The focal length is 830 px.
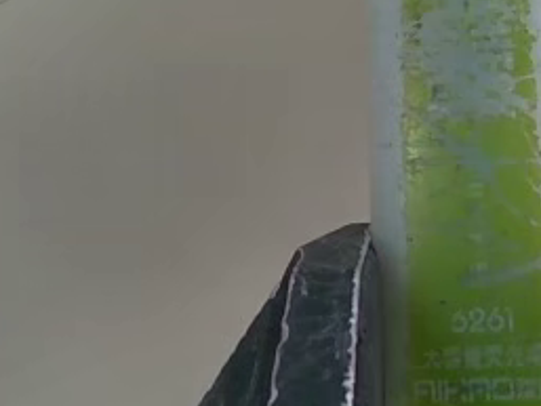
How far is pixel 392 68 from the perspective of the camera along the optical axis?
0.091 metres

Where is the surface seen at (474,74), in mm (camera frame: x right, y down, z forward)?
(22, -14, 88)

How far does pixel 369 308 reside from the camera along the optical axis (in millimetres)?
79

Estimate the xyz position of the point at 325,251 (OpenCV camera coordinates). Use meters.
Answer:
(0.006, 0.005, 0.085)

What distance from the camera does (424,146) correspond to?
8.8 cm

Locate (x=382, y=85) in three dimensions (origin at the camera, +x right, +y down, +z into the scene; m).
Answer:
(0.012, -0.013, 0.092)

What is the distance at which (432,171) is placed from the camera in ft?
0.287

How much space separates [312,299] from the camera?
0.076 meters

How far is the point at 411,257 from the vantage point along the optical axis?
0.087 meters

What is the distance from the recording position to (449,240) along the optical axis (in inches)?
3.39

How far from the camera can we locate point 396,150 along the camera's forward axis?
0.089m

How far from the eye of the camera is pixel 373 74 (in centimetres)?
9.4
